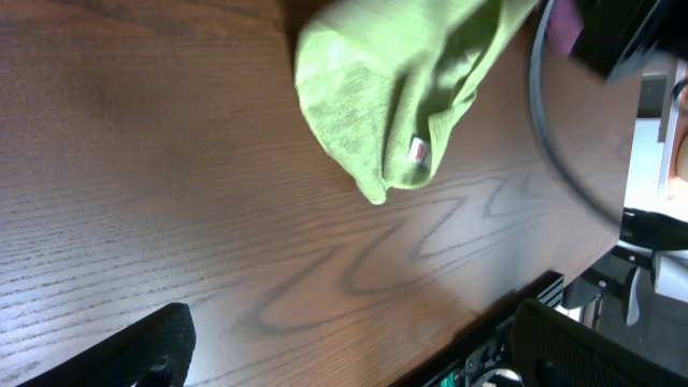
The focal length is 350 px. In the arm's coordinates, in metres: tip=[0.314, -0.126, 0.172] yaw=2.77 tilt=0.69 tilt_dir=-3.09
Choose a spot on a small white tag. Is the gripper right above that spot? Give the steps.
Small white tag: at (419, 151)
Spot straight below the gripper: (183, 200)
Gap right in the picture ~ 0.194 m
Gap up in the picture ~ 0.029 m
Picture right, in the arm's axes = (cos(yaw), sin(yaw)) = (cos(2.77), sin(2.77)) = (-0.932, 0.363)
Picture up, in the arm's axes = (-sin(yaw), cos(yaw)) = (-0.363, -0.932)
Move = gap right * picture right + gap up * picture up = 0.194 * (-0.932, 0.363) + 0.029 * (-0.363, -0.932) = (-0.191, 0.043) m
Target = tip + move = (0.314, -0.126) + (-0.191, 0.043) = (0.123, -0.083) m
Length of the move = sqrt((-0.191)**2 + 0.043**2) = 0.196 m
Lined up (within 0.02 m)? 0.196 >= 0.02, so no
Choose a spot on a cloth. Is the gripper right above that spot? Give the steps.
Cloth: at (398, 55)
Spot straight below the gripper: (183, 200)
Gap right in the picture ~ 0.164 m
Gap up in the picture ~ 0.109 m
Picture right, in the arm's axes = (cos(yaw), sin(yaw)) = (cos(2.77), sin(2.77)) = (-0.932, 0.363)
Picture up, in the arm's axes = (-sin(yaw), cos(yaw)) = (-0.363, -0.932)
Move = gap right * picture right + gap up * picture up = 0.164 * (-0.932, 0.363) + 0.109 * (-0.363, -0.932) = (-0.192, -0.042) m
Target = tip + move = (0.314, -0.126) + (-0.192, -0.042) = (0.122, -0.168) m
Length of the move = sqrt((-0.192)**2 + (-0.042)**2) = 0.197 m
Lined up (within 0.02 m)? 0.197 >= 0.02, so no
